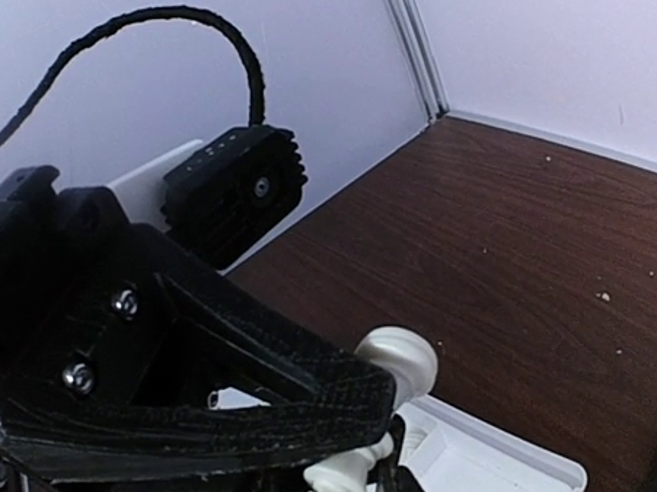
> Identify whichever of the spot at (35, 415) and the spot at (516, 335) lies farther from the camera. Answer in JSON.
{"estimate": "spot at (516, 335)"}
> Looking from the camera, how much further away is the spot at (91, 64) than the spot at (366, 482) (cm)? Answer in JSON.
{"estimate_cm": 37.5}
> Measure how much further back the spot at (654, 155) is relative to the spot at (133, 248). Measure in cm. Answer in JSON.
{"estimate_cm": 33.7}
> How far into the scene is the spot at (420, 326), counting from the camera (cm)? Answer in JSON.
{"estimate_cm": 41.3}
